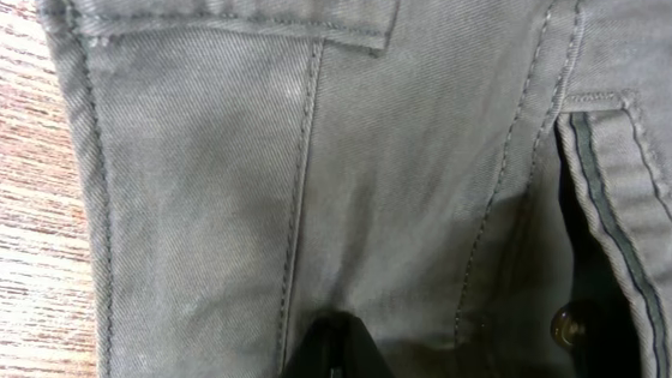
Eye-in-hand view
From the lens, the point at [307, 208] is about 9.1cm away.
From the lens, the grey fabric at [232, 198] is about 8.7cm away.
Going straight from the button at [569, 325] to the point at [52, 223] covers 13.9cm.
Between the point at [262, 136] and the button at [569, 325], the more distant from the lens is the button at [569, 325].
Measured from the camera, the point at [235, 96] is 8.1cm away.
